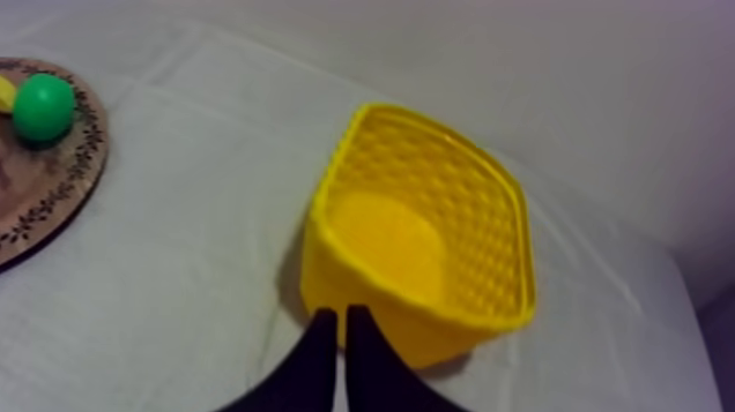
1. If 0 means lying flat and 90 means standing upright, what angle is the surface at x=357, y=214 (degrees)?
3
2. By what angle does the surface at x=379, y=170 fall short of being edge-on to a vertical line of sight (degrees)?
7
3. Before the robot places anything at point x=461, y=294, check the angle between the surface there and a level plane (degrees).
69
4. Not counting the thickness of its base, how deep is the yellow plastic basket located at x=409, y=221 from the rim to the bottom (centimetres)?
10.7
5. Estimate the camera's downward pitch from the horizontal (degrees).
41
